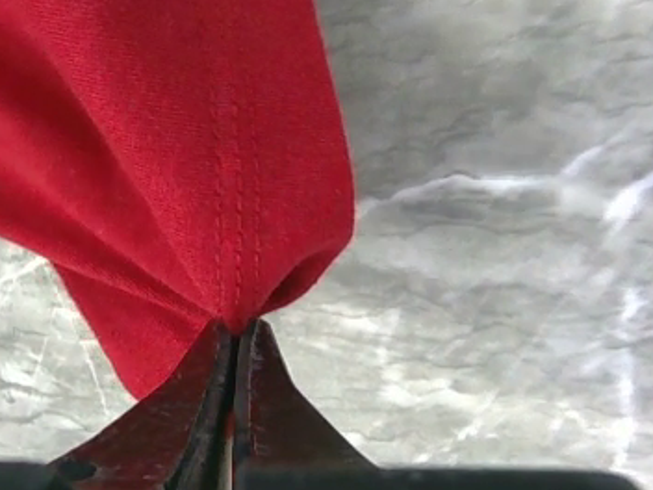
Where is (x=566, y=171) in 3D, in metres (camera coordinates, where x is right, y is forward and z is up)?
(0.059, 0.184, 0.018)

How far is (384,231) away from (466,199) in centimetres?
2.4

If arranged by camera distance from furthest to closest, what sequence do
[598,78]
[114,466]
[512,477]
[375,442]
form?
[375,442] → [598,78] → [114,466] → [512,477]

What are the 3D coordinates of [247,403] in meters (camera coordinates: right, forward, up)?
(-0.011, 0.097, -0.021)

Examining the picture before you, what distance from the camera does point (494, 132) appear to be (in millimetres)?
182

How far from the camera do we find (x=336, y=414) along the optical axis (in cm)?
24.2

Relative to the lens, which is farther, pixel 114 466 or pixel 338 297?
pixel 338 297

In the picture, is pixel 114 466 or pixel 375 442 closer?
pixel 114 466

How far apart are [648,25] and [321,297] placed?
0.109 meters

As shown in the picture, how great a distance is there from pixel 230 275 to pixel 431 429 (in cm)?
12.3

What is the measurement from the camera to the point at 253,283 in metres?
0.141

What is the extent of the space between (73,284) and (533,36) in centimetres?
14.5

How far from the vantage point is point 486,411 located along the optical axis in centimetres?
22.9

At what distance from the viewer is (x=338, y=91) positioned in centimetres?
18.3

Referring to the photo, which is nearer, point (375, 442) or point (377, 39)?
point (377, 39)

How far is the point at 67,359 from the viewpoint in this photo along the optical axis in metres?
0.252

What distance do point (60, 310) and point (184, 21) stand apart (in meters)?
0.128

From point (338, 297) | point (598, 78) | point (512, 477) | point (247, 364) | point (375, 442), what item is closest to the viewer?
point (512, 477)

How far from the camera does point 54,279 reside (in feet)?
0.765

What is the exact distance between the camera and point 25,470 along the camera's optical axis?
0.033m

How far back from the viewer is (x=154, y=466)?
7.6cm

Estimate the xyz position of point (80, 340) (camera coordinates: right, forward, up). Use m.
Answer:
(-0.085, 0.246, -0.033)

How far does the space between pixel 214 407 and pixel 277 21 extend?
89mm
